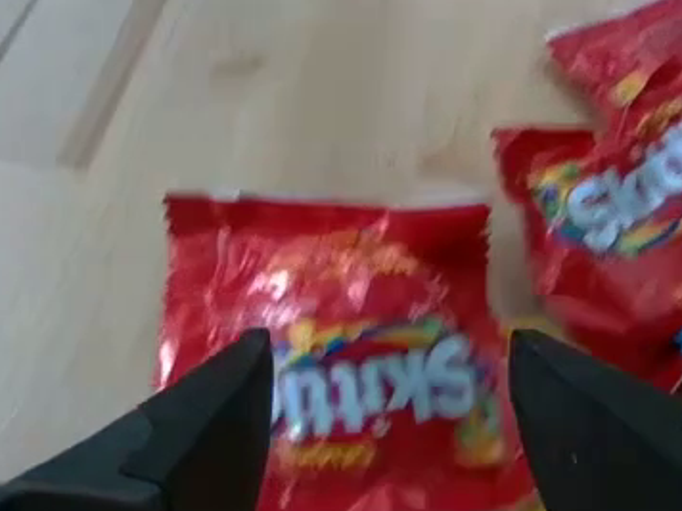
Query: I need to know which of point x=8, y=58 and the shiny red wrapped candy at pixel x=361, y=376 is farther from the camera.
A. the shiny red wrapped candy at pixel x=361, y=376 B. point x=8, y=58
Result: B
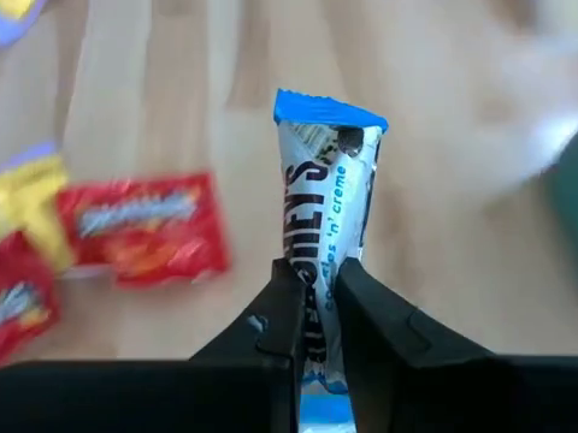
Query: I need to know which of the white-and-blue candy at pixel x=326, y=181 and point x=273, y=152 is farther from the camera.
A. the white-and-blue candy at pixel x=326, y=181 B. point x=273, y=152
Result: B
